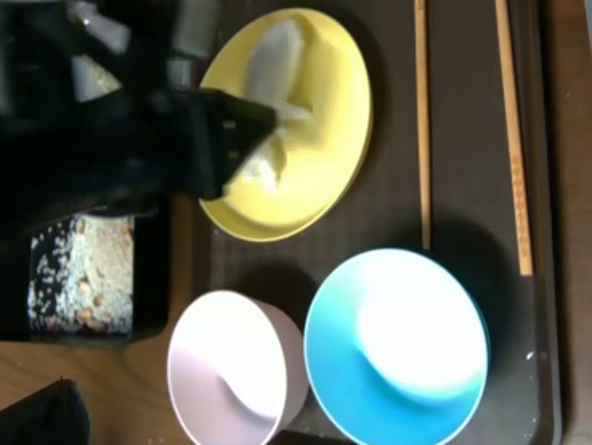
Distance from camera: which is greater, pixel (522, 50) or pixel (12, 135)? Pixel (522, 50).
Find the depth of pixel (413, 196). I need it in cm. Approx. 35.1cm.
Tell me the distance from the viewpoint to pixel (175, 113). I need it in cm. Approx. 31.7cm.
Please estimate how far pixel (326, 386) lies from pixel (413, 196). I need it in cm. Approx. 13.8cm.
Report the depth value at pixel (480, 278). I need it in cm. Approx. 31.7cm.
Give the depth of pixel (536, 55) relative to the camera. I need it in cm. Approx. 30.7cm.
